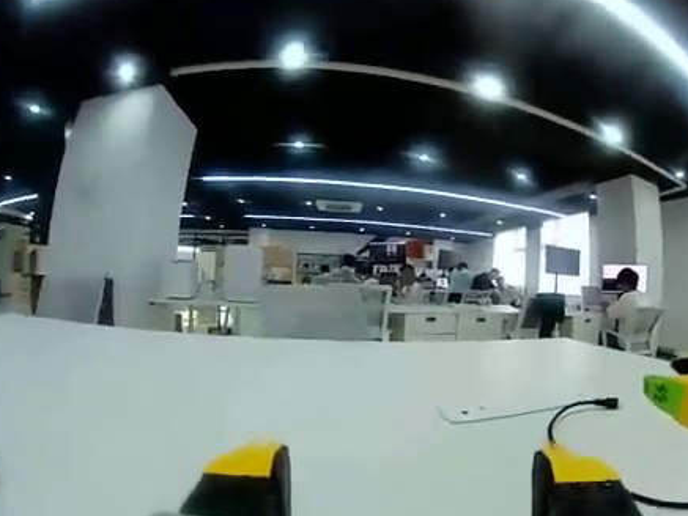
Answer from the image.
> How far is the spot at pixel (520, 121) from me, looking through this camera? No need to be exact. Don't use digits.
ten feet
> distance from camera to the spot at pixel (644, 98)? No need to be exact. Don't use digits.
six feet
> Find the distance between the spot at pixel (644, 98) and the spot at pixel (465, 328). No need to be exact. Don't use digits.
ten feet
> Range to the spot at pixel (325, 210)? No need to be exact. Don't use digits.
eighteen feet
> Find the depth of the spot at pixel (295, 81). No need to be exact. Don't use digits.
ten feet
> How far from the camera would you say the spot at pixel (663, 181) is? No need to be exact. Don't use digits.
ten feet
